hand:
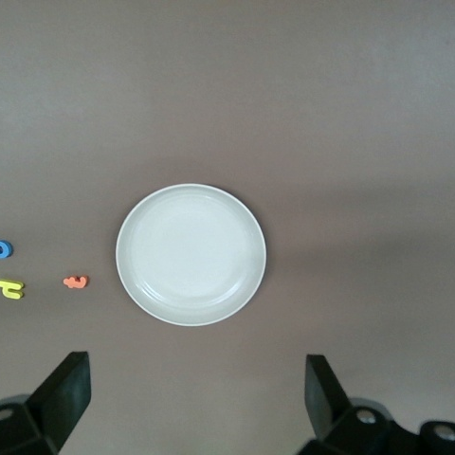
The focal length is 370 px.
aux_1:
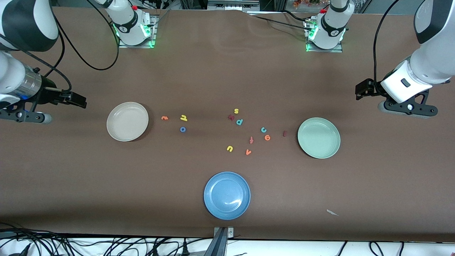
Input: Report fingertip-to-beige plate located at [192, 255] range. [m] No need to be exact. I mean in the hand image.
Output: about 0.35 m
